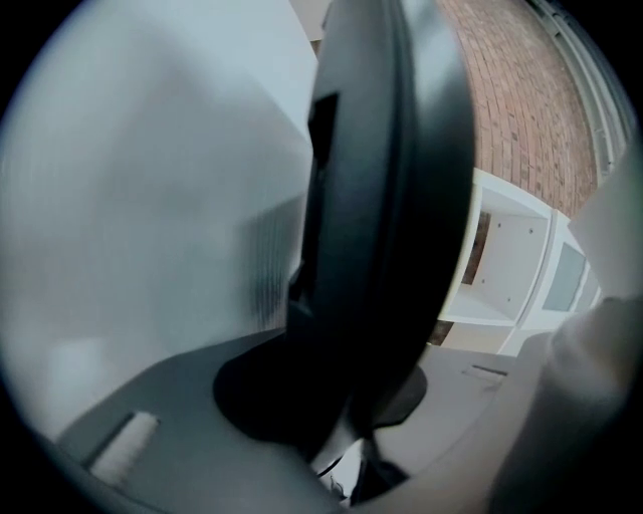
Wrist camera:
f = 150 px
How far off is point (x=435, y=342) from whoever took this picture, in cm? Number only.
58.3
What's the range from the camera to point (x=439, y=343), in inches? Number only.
22.8
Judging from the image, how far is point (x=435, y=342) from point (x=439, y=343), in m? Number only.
0.026
